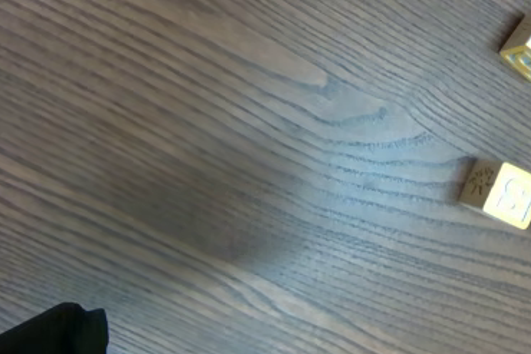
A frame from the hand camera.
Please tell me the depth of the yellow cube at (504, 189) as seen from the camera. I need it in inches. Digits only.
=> 10.3
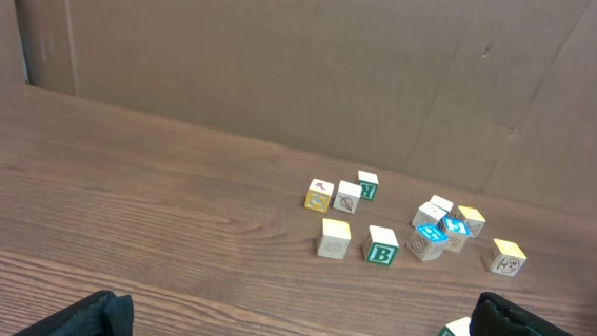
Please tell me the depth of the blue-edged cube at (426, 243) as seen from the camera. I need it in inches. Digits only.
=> 16.0
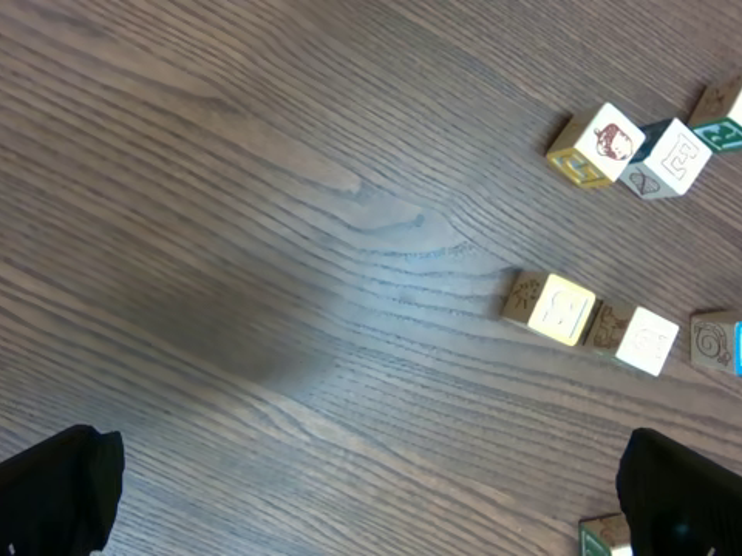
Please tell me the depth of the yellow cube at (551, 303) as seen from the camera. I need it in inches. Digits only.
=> 10.3
